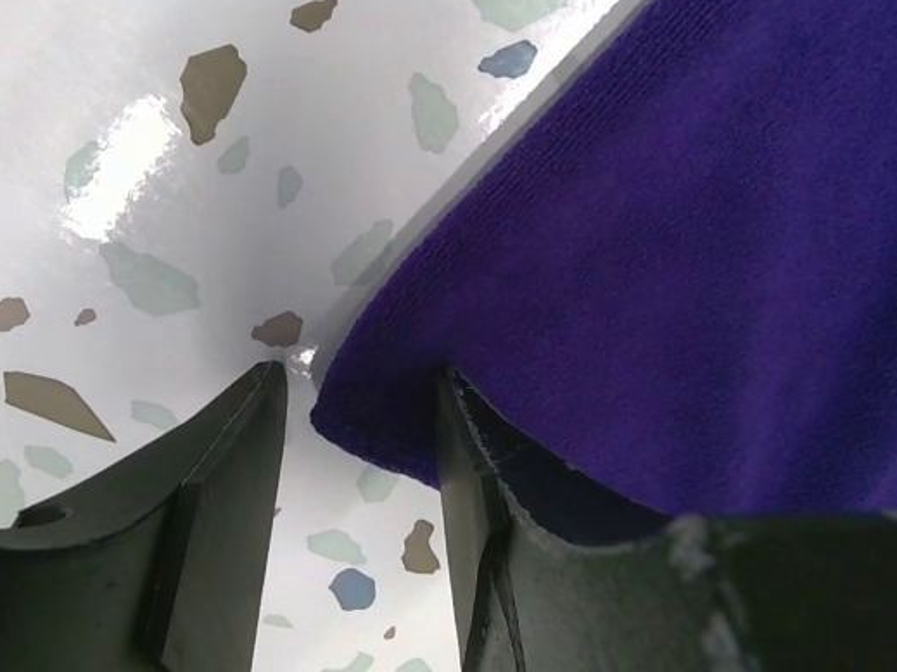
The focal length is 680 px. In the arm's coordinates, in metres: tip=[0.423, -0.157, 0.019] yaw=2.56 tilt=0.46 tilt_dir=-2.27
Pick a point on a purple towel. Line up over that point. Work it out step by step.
Purple towel: pixel (685, 284)
Spot straight below the gripper: (357, 374)
Error right in the picture ≈ 0.071 m
Error up in the picture ≈ 0.020 m
Picture right, in the arm's axes = (cos(yaw), sin(yaw)) = (cos(2.56), sin(2.56)) = (-0.836, 0.549)
Picture up, in the arm's axes = (-sin(yaw), cos(yaw)) = (-0.549, -0.836)
Move = error right × picture right + error up × picture up = 0.071 × (-0.836, 0.549) + 0.020 × (-0.549, -0.836) = (-0.070, 0.022) m
Goal = tip + move = (0.423, -0.157) + (-0.070, 0.022) = (0.353, -0.135) m
Distance to move = √((-0.070)² + 0.022²) = 0.073 m
Lined up before moving (within 0.02 m)? 0.073 ≥ 0.02, so no
